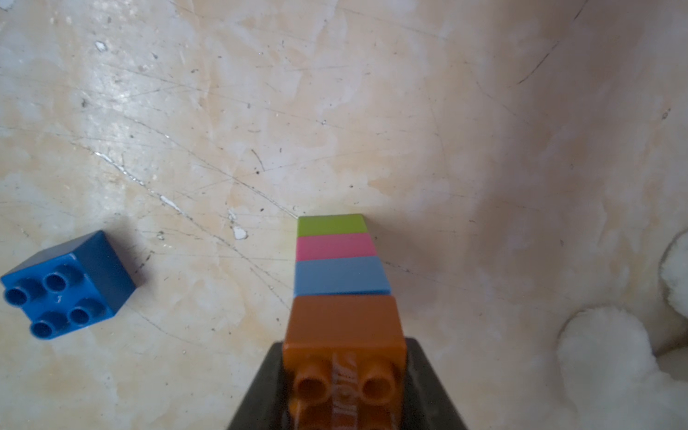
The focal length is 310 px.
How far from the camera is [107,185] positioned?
0.440ft

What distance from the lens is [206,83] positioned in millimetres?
124

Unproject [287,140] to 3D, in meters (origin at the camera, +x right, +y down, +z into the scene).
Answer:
(-0.025, -0.031, 0.136)

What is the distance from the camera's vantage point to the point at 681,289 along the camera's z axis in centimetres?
18.0

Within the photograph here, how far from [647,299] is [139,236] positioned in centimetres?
28.9

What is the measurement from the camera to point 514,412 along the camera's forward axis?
22.2 cm

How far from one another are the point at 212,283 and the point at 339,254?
77mm

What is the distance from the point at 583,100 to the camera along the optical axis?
0.147 m

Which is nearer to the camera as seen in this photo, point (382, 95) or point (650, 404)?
point (382, 95)

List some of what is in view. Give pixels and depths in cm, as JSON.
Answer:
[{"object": "square orange studded brick", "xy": [342, 325], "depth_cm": 8.8}, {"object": "light blue brick", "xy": [340, 277], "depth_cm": 10.8}, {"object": "lime green brick", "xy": [330, 224], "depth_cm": 14.2}, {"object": "beige marbled tabletop", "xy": [181, 109], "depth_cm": 12.6}]

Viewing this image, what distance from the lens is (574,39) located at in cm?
13.6

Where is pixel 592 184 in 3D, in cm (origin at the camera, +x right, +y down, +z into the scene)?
(12.9, -1.5, 16.4)

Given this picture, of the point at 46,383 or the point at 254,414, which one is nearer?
the point at 254,414

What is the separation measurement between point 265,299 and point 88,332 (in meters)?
0.090

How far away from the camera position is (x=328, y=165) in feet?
0.469

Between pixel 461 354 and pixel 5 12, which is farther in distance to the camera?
pixel 461 354

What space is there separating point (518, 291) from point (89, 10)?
0.237 metres

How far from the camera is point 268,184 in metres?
0.143
